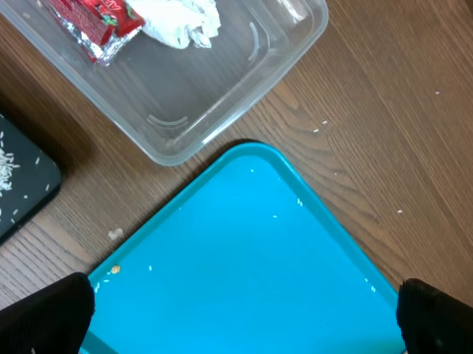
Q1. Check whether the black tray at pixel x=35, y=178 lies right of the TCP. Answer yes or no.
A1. No.

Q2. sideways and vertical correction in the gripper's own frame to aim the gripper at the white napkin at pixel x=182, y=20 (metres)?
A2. You'd move 0.056 metres to the left and 0.074 metres up.

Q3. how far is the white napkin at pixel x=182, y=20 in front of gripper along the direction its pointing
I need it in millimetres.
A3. Approximately 239 millimetres.

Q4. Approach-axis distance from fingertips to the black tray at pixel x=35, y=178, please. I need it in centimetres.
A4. Estimated 19.7 centimetres.

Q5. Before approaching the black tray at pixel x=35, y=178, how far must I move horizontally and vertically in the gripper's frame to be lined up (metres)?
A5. To line the gripper up with the black tray at pixel x=35, y=178 in its own frame, it should move 0.198 metres to the left and 0.059 metres down.

